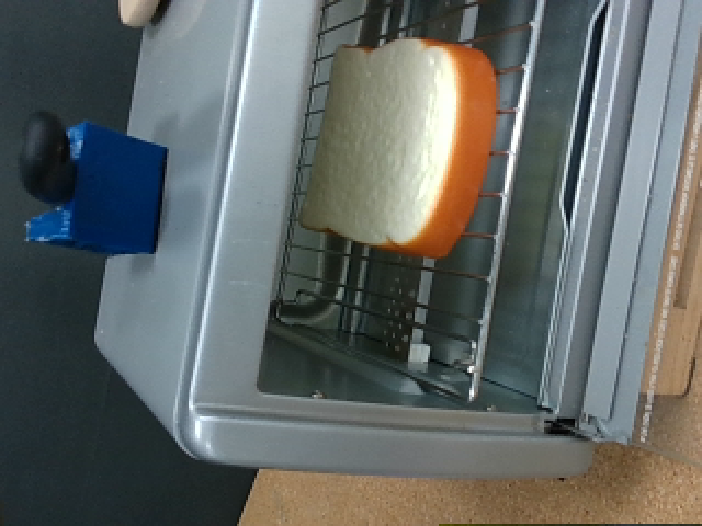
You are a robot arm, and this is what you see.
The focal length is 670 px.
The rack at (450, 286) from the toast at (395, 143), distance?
Looks like 11.0 cm.
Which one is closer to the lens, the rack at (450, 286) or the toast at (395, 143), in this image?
That's the toast.
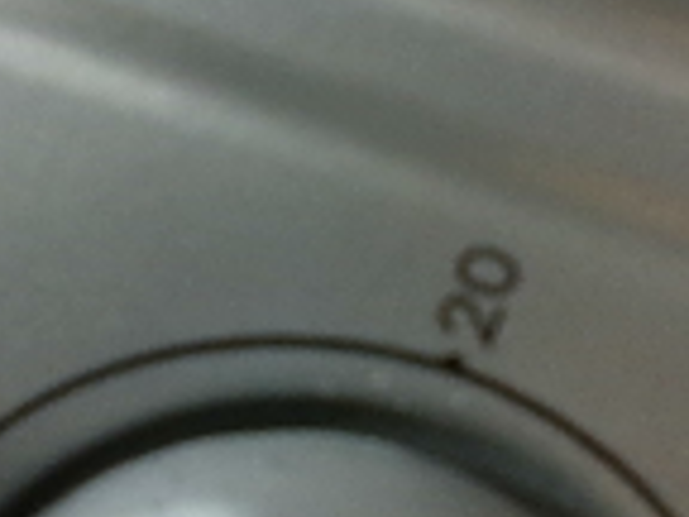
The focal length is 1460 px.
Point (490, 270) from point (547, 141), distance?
Looks like 0.6 cm.
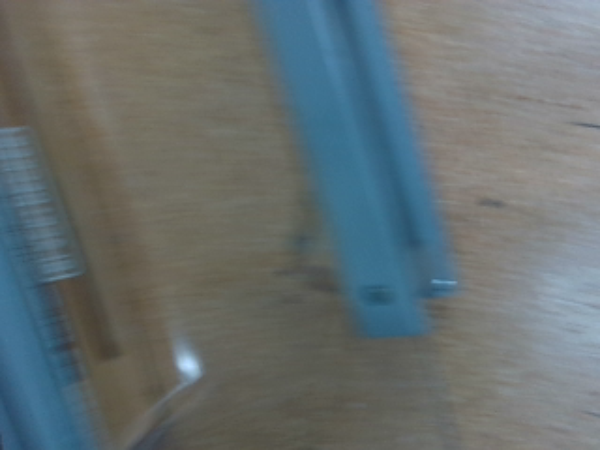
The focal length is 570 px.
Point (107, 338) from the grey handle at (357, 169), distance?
Looks like 17.5 cm.
